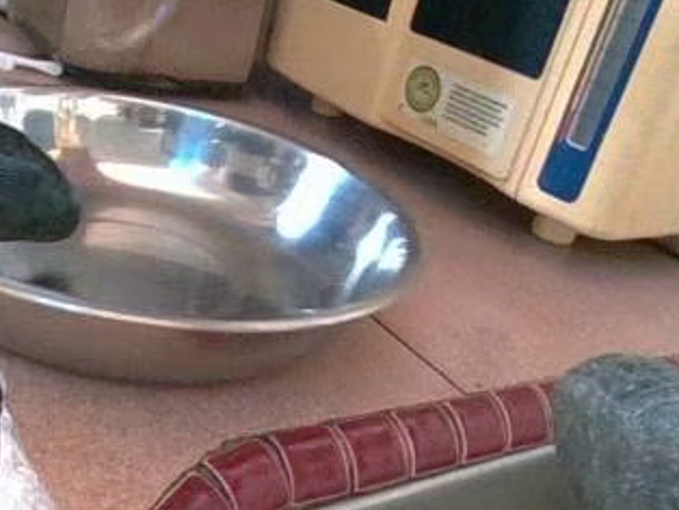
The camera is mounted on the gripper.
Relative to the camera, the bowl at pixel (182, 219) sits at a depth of 0.295 meters.
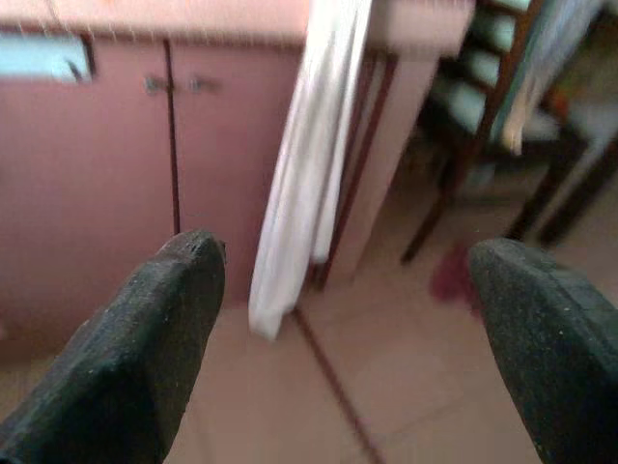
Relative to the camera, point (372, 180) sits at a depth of 0.806 meters.
